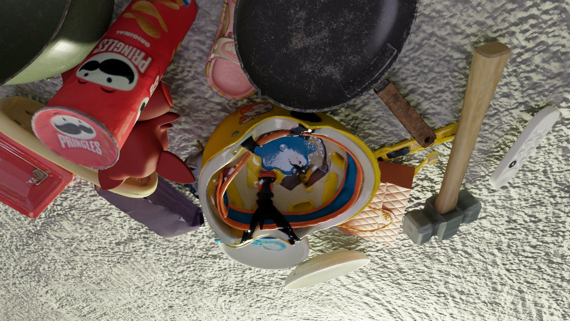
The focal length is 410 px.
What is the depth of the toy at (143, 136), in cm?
54.0
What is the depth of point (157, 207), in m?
0.73
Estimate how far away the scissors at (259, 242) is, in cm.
72.4
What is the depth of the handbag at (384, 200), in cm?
67.1
